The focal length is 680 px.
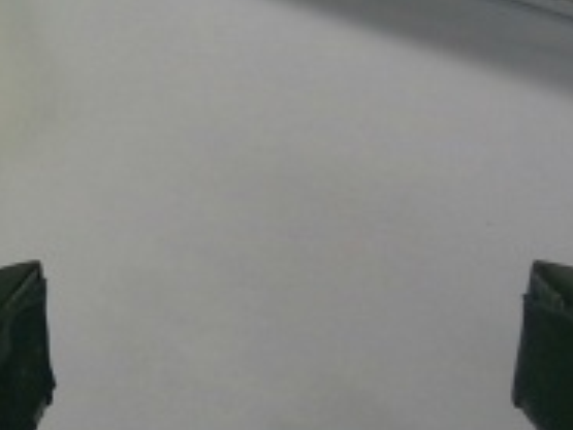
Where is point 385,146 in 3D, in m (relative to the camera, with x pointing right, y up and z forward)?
(0.029, 0.020, 0.207)

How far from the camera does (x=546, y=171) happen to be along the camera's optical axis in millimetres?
199

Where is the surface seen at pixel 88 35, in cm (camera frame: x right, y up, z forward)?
(-7.3, 6.6, 24.6)

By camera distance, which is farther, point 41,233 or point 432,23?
point 432,23

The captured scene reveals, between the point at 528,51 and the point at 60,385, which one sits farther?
the point at 528,51

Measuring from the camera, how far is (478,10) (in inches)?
9.71

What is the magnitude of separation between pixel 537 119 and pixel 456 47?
4.0cm

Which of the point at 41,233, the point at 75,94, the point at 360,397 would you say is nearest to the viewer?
the point at 360,397

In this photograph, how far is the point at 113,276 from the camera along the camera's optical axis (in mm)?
178

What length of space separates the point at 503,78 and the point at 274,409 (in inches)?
5.25

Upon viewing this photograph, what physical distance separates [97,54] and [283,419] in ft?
0.494

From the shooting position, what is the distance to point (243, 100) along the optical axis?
22.1cm

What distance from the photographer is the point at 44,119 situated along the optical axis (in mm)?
218

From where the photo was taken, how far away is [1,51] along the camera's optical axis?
0.242 metres

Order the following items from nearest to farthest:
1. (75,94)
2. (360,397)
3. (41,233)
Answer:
1. (360,397)
2. (41,233)
3. (75,94)

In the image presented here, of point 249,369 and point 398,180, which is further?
point 398,180

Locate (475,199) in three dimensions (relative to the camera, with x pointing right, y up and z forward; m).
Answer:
(0.052, 0.004, 0.193)

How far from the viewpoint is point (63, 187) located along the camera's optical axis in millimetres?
199

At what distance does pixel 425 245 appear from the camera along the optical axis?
183mm

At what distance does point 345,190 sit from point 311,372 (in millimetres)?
58

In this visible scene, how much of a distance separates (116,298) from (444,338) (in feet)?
0.274

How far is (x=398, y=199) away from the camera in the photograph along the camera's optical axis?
0.634ft

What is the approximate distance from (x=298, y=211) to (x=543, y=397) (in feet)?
0.354
